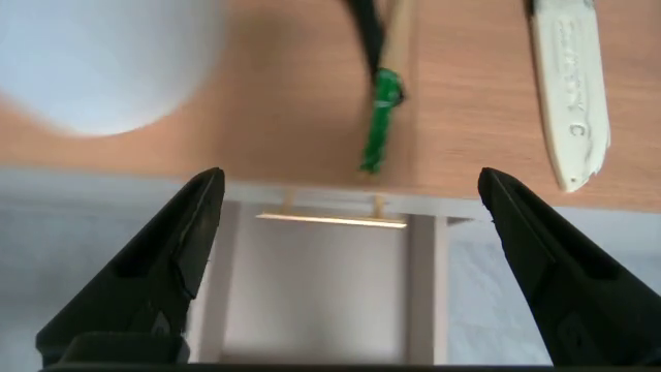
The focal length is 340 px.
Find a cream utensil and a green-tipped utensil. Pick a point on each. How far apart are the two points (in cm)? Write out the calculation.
Cream utensil: at (570, 93), depth ≈ 21.8 cm
Green-tipped utensil: at (379, 125), depth ≈ 21.6 cm
Difference across the image ≈ 12.8 cm
Depth difference = 21.8 - 21.6 = 0.2 cm
Distance = √(difference across the image² + depth difference²) = √(12.8² + 0.2²) = 12.8 cm
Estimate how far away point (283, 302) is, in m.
0.59
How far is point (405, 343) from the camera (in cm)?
57.6
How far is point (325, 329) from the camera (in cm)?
58.2
